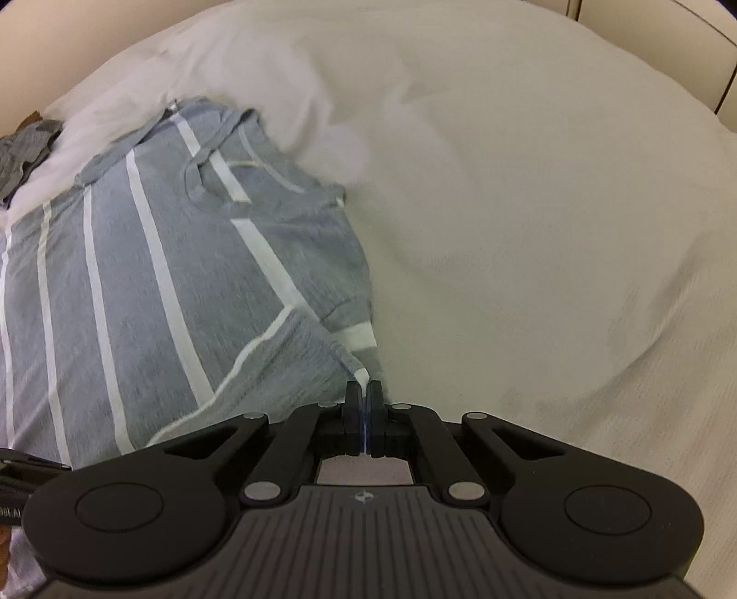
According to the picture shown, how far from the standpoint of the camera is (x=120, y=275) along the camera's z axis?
21.6 cm

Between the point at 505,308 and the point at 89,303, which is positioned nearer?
the point at 505,308

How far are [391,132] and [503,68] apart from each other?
193mm

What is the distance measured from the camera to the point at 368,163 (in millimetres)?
231

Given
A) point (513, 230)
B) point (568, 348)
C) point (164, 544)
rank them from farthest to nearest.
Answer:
point (513, 230) > point (568, 348) > point (164, 544)

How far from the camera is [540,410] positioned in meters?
0.151

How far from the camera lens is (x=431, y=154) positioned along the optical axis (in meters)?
0.230

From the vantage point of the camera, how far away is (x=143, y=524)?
42mm

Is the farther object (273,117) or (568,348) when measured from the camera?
(273,117)

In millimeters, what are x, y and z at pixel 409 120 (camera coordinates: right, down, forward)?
(36, -159, 250)

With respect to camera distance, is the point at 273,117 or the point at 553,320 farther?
the point at 273,117

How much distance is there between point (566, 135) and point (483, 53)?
0.177 metres

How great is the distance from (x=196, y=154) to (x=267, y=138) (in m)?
0.069

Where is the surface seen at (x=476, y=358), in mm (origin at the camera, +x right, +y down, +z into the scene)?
(56, 22, 169)

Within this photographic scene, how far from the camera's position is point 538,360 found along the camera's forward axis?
0.534ft

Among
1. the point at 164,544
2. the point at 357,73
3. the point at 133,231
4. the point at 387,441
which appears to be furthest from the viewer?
the point at 357,73

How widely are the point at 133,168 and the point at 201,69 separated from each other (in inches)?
7.91

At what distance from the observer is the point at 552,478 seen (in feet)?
0.185

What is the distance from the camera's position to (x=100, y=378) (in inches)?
7.17

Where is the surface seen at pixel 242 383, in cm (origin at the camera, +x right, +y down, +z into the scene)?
(-5.7, 3.2, 15.1)

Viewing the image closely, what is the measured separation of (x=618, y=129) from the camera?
24.1 centimetres

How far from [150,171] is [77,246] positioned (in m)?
0.102

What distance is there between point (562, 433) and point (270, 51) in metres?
0.495
